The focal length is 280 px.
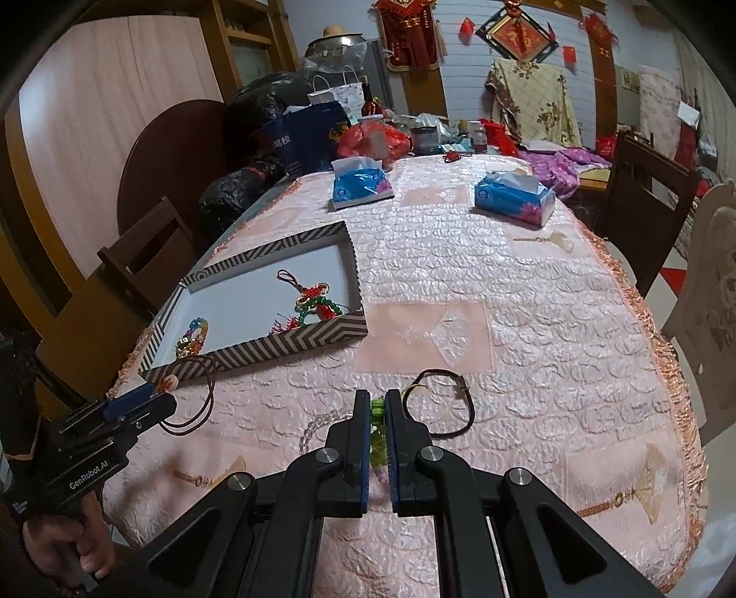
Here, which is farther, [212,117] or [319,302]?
[212,117]

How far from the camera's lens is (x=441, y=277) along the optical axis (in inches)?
13.87

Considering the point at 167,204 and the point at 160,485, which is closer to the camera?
the point at 160,485

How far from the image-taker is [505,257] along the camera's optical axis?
35.7 centimetres

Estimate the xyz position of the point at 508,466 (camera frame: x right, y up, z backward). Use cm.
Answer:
(10.7, -10.8, -18.2)

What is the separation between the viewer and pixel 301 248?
1.509 feet

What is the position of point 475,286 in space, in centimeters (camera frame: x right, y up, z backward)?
(12.8, 4.9, -32.8)

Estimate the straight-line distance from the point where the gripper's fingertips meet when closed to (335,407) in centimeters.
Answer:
13.5

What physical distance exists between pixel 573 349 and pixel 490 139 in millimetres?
1784

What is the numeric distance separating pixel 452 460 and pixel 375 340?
228 mm

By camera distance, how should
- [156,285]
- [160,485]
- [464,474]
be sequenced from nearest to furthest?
1. [464,474]
2. [160,485]
3. [156,285]

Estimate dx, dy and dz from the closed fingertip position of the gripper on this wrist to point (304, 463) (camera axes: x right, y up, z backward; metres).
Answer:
(-0.020, -0.003, 0.055)

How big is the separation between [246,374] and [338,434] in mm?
250

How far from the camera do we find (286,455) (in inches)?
8.96

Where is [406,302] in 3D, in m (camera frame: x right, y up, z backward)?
(0.043, 0.029, -0.331)

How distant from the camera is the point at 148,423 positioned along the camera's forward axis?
0.149 m

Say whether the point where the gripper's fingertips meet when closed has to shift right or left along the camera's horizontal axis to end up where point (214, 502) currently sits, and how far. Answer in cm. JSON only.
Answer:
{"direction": "left", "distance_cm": 4.2}

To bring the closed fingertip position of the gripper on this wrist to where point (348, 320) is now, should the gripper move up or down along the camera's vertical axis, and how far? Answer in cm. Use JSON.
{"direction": "up", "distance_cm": 4.3}

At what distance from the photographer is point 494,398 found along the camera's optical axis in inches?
8.86

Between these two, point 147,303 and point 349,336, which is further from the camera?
point 147,303

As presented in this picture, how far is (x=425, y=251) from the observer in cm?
40.0

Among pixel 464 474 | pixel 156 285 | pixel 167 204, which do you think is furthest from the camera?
pixel 167 204

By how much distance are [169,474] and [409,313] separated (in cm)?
33.2

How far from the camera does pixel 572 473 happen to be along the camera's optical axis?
15.9cm

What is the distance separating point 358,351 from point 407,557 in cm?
20.2

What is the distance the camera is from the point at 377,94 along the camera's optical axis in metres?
1.474

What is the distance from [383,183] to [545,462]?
57.5 cm
